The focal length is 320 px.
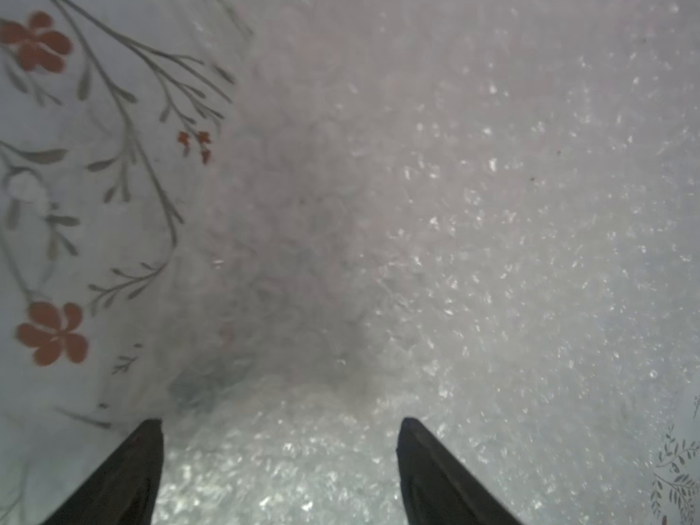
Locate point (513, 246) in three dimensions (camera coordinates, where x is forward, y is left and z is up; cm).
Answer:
(15.5, -6.9, 0.7)

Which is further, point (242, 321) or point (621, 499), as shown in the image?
point (621, 499)

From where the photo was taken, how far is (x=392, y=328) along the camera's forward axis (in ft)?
0.424

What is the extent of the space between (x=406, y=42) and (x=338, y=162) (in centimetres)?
5.1

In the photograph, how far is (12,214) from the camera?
0.230 feet

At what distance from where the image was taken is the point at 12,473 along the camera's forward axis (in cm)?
7.4

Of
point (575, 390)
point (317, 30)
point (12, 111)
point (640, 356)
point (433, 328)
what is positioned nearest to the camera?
point (12, 111)

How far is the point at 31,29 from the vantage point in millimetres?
69

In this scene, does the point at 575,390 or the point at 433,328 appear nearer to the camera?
the point at 433,328

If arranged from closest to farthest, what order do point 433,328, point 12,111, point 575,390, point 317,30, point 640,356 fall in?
point 12,111, point 317,30, point 433,328, point 575,390, point 640,356

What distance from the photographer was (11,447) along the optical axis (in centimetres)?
7.3

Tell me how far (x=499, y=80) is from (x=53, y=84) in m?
0.160

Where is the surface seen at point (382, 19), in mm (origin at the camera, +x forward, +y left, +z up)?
(117, -11, 83)

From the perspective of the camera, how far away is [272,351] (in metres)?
0.107

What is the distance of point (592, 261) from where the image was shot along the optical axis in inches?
7.11

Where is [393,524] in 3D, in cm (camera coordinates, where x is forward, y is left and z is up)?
(13.6, -1.6, -9.9)

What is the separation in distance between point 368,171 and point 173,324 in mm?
84

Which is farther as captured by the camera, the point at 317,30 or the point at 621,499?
the point at 621,499

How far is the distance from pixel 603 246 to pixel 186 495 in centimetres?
21.1

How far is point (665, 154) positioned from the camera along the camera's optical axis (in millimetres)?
201

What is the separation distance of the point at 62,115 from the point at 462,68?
0.461 feet

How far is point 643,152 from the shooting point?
19.2 centimetres

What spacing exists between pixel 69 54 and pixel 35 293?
0.063m
